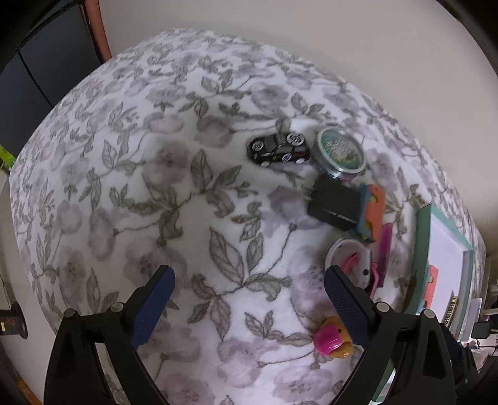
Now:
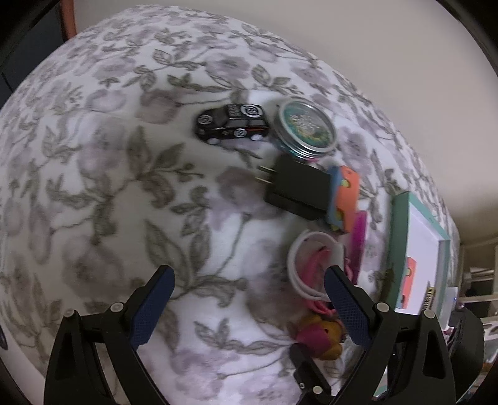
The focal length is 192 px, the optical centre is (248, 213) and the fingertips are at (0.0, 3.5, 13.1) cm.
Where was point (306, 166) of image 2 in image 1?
[340, 185]
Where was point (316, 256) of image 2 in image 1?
[348, 261]
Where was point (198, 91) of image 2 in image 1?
[247, 119]
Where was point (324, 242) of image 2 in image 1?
[356, 249]
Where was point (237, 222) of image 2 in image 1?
[285, 231]
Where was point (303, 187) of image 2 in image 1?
[338, 202]
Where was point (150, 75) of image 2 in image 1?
[202, 102]
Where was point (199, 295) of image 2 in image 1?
[252, 290]
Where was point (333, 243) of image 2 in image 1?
[362, 249]
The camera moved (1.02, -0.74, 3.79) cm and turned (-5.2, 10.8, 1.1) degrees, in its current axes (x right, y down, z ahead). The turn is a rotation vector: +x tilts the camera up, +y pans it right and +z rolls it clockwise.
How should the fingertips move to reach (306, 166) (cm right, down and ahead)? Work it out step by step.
Same point in image 1: (340, 185)
Lens distortion: small
Without the rotation = (340, 185) rotated by (5.2, -10.8, -1.1) degrees = (299, 168)
Parallax in x = 299 - 306 = -7 px, too small to triangulate
Depth ≈ 15.8 cm
Right of the camera ≈ 5.0 cm
Down from the camera ≈ -4.1 cm
From the fingertips = (right, down, depth) - fingertips = (5.0, -4.1, 15.8) - (0.0, 3.5, 13.1) = (5.0, -7.6, 2.7) cm
Would the fingertips close on that exact spot? no
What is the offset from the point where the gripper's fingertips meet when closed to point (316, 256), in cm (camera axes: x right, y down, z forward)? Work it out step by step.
Same point in image 1: (348, 261)
Lens distortion: too large to triangulate
Depth ≈ 16.6 cm
Right of the camera ≈ 6.3 cm
Down from the camera ≈ 4.0 cm
From the fingertips = (right, down, depth) - fingertips = (6.3, 4.0, 16.6) - (0.0, 3.5, 13.1) = (6.3, 0.5, 3.5) cm
Would the fingertips close on that exact spot? no
